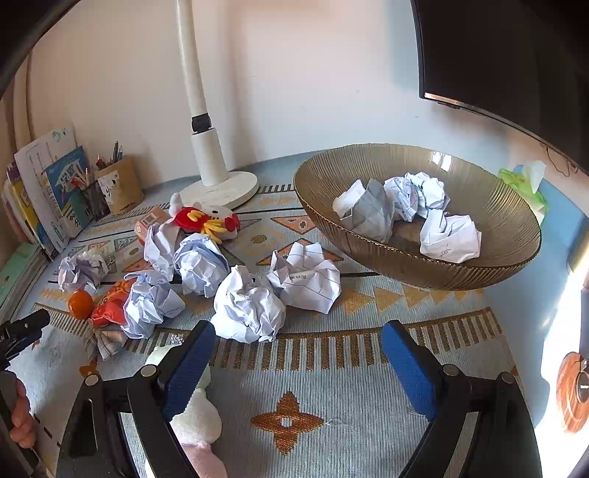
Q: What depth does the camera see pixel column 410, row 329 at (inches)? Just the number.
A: 6
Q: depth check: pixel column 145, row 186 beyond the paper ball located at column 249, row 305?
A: Yes.
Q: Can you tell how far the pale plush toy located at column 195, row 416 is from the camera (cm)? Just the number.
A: 10
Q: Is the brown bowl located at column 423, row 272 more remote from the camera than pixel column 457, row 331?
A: No.
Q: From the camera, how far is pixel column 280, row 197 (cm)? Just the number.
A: 33
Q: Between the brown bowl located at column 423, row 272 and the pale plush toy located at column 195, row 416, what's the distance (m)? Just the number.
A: 0.16
